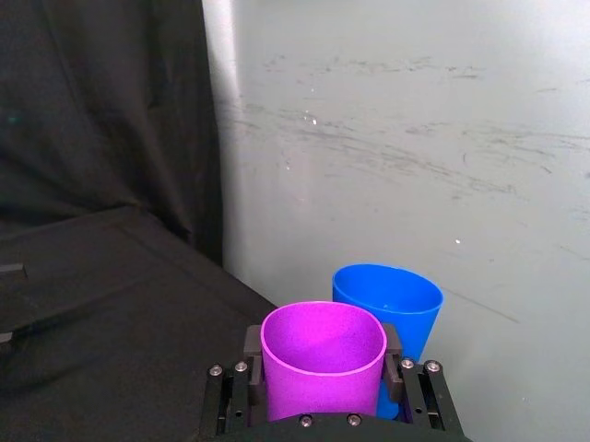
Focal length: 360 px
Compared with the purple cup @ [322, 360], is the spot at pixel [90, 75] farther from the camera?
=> Yep.
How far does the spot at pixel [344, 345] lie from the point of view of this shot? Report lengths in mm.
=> 168 mm.
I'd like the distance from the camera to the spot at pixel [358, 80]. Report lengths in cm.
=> 61.0 cm.
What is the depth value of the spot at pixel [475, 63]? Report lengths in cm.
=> 46.4 cm.
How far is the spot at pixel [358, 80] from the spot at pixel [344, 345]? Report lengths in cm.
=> 53.8 cm.
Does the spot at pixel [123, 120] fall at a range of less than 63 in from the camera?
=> Yep.
